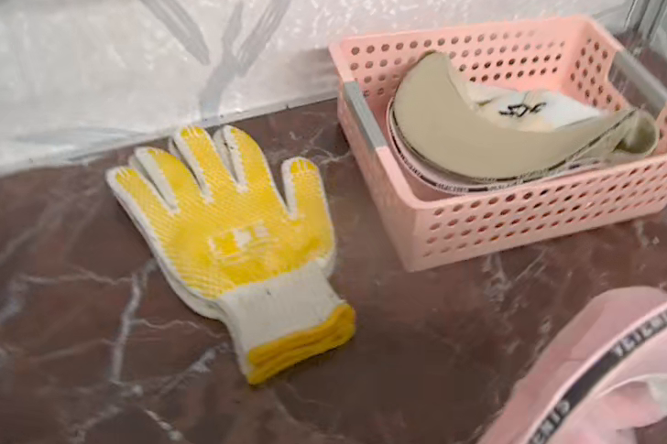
Q: Tell me if the glove at (x=238, y=240) would slide into a 7.7 cm opening without touching the sides.
A: No
Q: checking depth order, the basket at (x=556, y=53) or the glove at (x=238, y=240) nearer the camera? Reply in plain English.
A: The glove is in front.
